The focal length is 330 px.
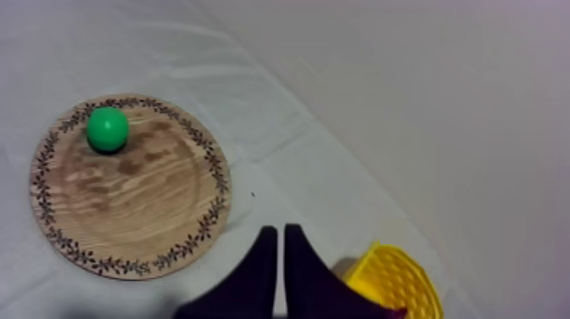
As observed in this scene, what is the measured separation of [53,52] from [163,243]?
0.412 metres

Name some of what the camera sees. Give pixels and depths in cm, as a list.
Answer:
- round wooden board (136, 199): 41.3 cm
- yellow basket (399, 284): 48.0 cm

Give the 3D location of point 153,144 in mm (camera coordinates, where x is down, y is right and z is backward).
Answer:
(-25, -215, -474)

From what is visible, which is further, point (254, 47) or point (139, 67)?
point (254, 47)

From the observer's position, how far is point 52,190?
1.158 feet

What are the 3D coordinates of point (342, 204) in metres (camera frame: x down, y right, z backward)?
(0.079, 0.085, -0.583)

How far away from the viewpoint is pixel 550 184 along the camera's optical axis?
463 millimetres

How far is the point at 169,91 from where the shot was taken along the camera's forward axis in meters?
0.541

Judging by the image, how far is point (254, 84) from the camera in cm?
64.7

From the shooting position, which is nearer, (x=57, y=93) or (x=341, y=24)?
(x=57, y=93)

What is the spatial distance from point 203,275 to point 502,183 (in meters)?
0.525

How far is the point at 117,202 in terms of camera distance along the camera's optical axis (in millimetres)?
398

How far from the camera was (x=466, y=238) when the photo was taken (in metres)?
0.592

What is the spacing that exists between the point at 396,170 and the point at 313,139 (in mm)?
176

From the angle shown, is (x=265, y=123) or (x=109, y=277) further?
(x=265, y=123)

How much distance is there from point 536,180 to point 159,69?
0.719m

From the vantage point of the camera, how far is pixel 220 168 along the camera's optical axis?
19.52 inches

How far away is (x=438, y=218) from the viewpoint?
0.614 meters
